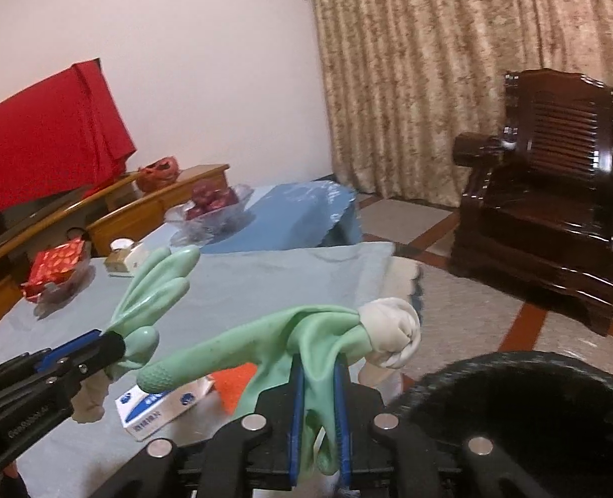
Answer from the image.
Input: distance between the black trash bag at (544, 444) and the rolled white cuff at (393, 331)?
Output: 0.315 m.
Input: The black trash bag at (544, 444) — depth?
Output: 0.225 m.
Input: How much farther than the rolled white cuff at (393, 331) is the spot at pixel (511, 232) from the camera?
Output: 0.861 m.
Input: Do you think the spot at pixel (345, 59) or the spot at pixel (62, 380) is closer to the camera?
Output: The spot at pixel (62, 380).
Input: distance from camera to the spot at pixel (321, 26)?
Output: 2.160 m.
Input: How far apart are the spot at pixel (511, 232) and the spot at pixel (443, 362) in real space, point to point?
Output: 0.574 m.
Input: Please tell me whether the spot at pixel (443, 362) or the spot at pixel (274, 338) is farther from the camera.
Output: The spot at pixel (443, 362).
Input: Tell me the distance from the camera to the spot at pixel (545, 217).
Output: 0.903 m.
